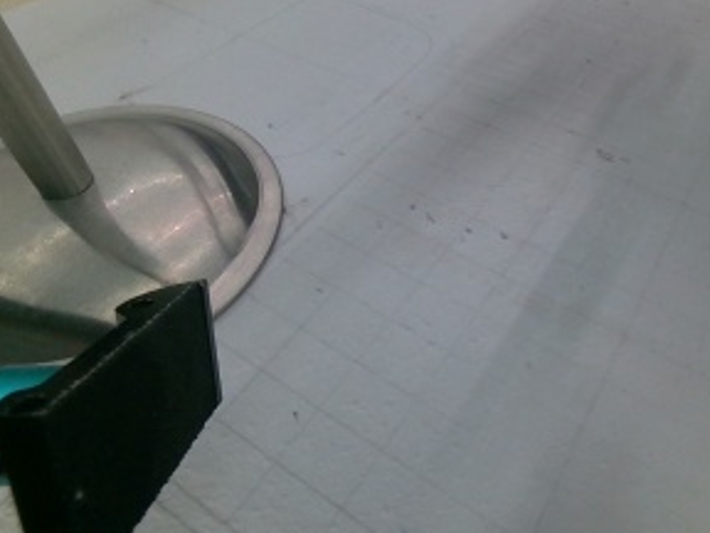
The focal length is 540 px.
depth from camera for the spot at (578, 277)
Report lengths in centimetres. Close to 19.6 cm.
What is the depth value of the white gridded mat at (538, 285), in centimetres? The camera is 19.5 cm from the white gridded mat at (538, 285).
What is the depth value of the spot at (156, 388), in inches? 3.2 in.
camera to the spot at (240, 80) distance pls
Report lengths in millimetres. It's roughly 290 mm from the lens.
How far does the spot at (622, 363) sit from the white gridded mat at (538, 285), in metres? My estimate is 0.041 m.
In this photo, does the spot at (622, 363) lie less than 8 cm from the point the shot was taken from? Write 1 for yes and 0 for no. 0
